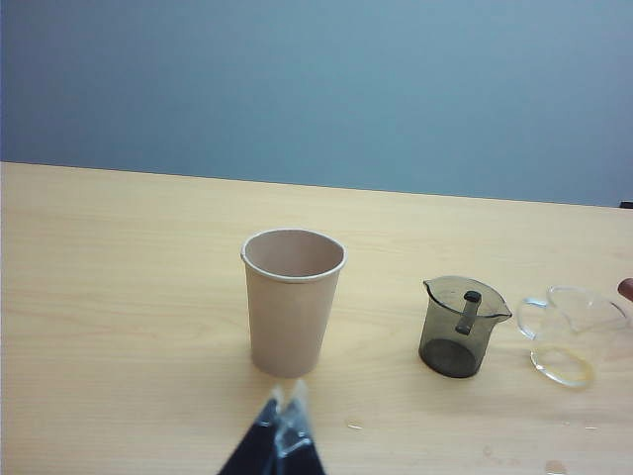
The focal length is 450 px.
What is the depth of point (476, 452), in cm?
29.3
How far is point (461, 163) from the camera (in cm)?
72.8
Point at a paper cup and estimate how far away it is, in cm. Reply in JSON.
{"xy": [293, 264], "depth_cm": 34.5}
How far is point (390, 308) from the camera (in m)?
0.432
